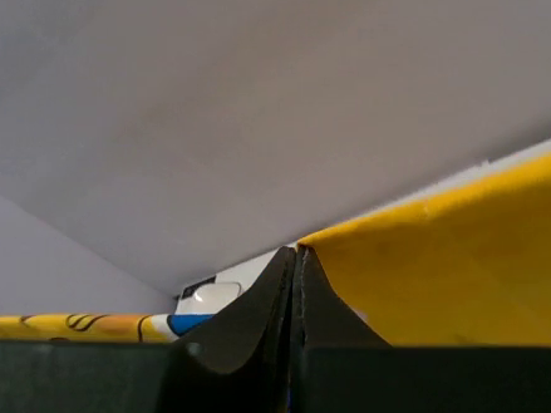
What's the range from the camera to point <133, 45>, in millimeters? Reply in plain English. 690 mm from the camera.
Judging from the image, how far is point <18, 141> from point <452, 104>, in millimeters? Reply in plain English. Looks like 709 mm.
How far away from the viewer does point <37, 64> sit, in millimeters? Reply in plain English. It's roughly 738 mm from the lens.
